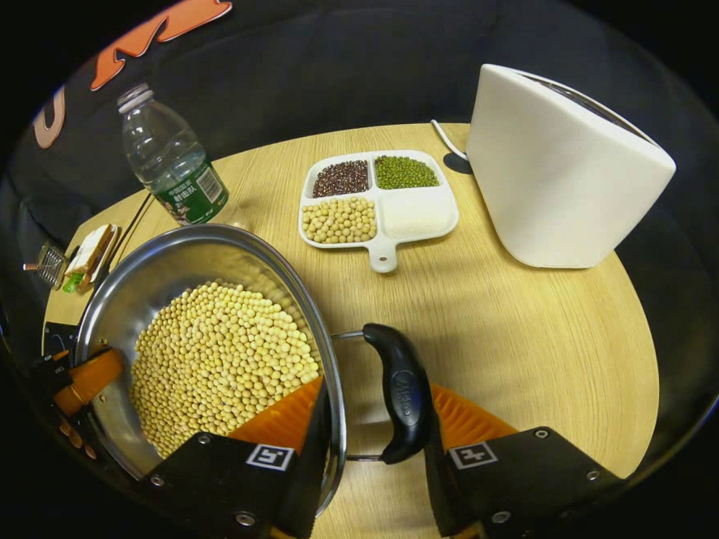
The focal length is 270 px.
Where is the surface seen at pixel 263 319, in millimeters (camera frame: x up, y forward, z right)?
(-44, 189, -75)

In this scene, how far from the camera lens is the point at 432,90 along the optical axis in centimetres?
35.6

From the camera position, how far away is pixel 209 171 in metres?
0.177

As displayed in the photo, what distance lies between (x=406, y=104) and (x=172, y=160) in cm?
42.3

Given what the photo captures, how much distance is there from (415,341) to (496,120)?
0.756 ft

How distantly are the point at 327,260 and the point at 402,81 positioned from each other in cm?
40.5

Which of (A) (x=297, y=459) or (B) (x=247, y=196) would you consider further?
(B) (x=247, y=196)

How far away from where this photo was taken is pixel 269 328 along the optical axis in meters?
0.183

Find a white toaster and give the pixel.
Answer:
[561,176]

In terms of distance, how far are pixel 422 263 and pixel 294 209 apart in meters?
0.153

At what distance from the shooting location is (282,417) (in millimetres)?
94

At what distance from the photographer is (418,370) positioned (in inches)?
4.38

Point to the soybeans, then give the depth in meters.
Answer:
(217, 361), 0.171 meters

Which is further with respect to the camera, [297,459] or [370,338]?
[370,338]

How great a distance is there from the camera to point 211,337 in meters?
0.184

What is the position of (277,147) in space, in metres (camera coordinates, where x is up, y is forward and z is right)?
(0.231, 0.377, -0.139)

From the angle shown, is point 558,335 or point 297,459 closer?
point 297,459

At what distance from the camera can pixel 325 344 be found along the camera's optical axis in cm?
11.5

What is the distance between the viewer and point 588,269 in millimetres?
183
